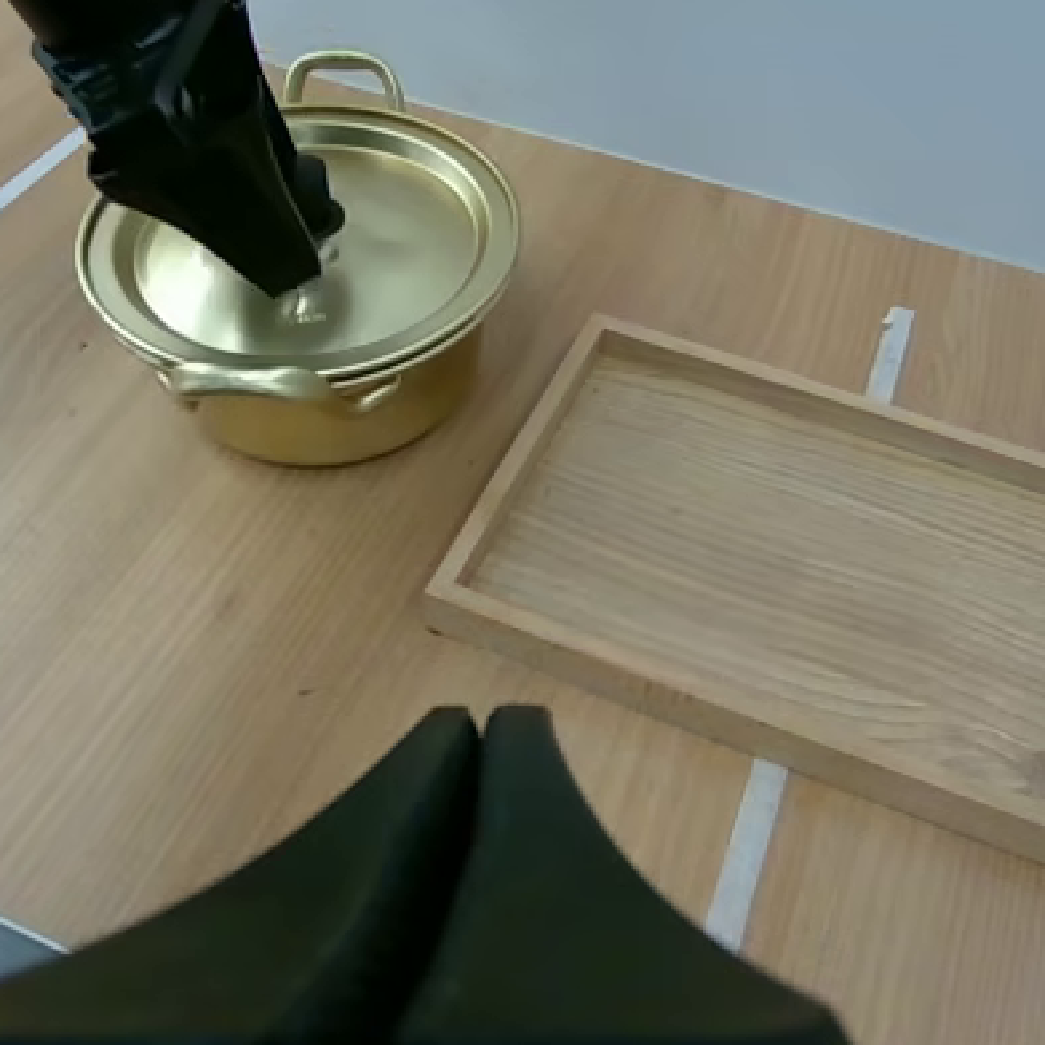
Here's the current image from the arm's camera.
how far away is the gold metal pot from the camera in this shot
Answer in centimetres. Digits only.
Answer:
36.2
